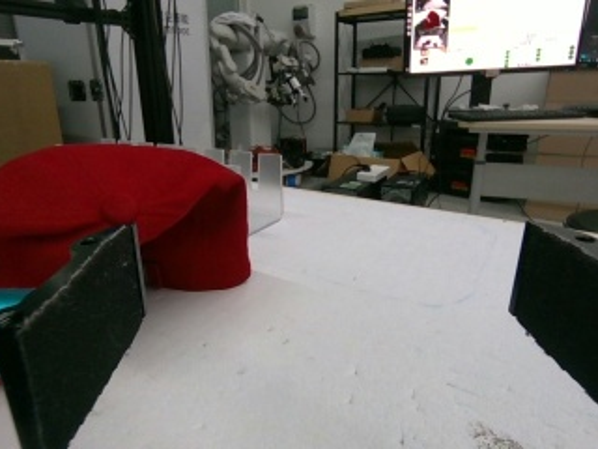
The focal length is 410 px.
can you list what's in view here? there's a red cap on a white table, black gripper jaws, some clear upright pieces, a white robot arm, a black shelf, boxes, and a lit screen with a keyboard on a desk.
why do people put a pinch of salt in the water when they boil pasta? it seasons the pasta as it cooks, so it doesn't taste bland.
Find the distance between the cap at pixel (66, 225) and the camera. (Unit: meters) 0.18 m.
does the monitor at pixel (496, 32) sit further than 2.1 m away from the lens No.
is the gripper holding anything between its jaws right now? no, nothing between the jaws
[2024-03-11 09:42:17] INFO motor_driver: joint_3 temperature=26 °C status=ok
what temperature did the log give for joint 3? 26 °C
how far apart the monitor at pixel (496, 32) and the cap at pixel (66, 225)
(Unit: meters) 1.76 m.
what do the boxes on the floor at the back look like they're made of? they look like they're made of brown cardboard.
